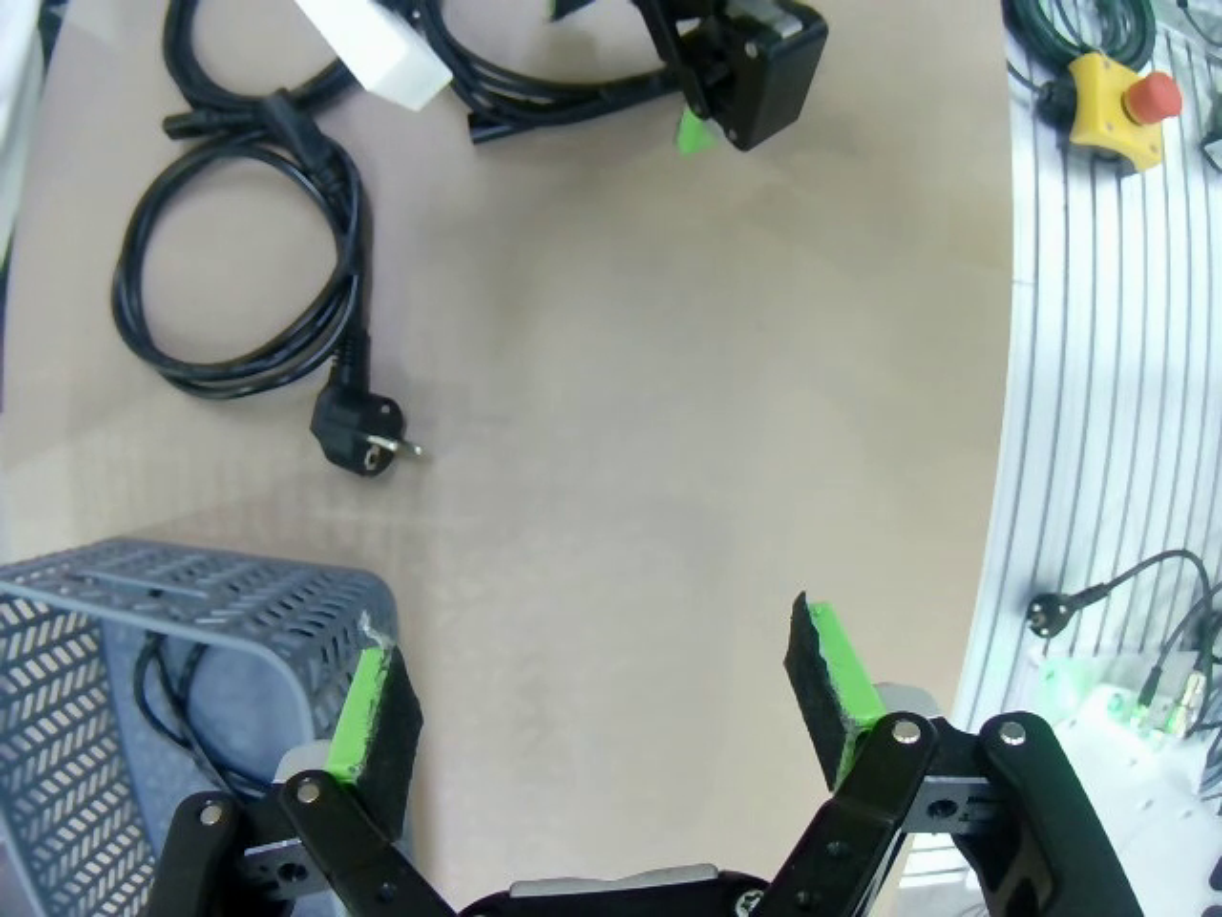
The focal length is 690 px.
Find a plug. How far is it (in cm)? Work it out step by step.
Pixel: (358, 428)
Endpoints: (338, 384), (381, 470)
Apparent size = √((381 - 338)² + (470 - 384)²) = 96 px
Actual size ≈ 4.4 cm
Depth = focal length · actual size / apparent size = 690 · 4.4 / 96 = 31.6 cm
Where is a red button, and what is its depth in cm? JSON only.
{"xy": [1152, 100], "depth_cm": 33.1}
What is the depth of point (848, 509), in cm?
32.3
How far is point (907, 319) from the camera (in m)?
0.310
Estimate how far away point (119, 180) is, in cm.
30.4
